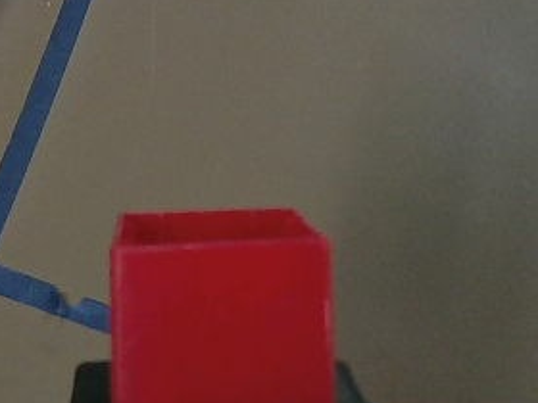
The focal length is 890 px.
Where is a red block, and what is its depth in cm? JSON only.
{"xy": [221, 292], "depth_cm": 13.0}
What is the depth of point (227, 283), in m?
0.130
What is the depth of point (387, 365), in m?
0.348
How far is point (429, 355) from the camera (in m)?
0.353
